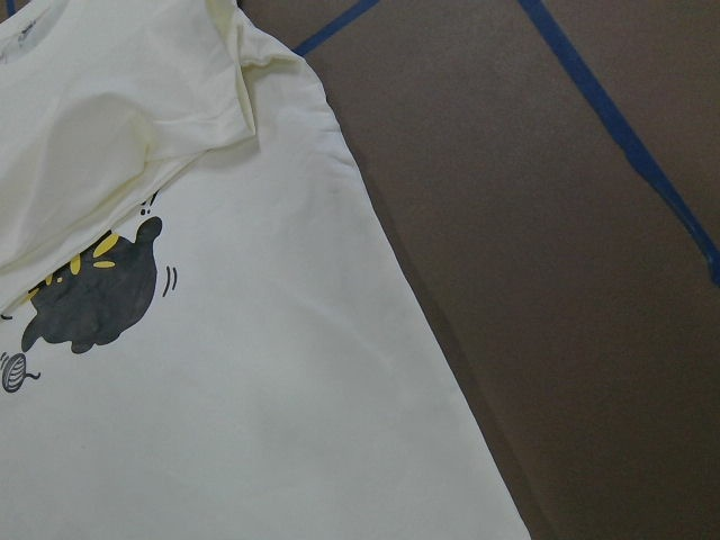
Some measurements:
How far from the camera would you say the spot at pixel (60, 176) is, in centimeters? 39.9cm
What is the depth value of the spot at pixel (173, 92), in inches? 15.4in
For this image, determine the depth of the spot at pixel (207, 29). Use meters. 0.384m
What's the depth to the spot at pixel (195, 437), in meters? 0.329m
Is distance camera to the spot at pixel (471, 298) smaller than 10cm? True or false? False
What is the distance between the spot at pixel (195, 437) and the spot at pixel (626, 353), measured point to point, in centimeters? 25.3cm
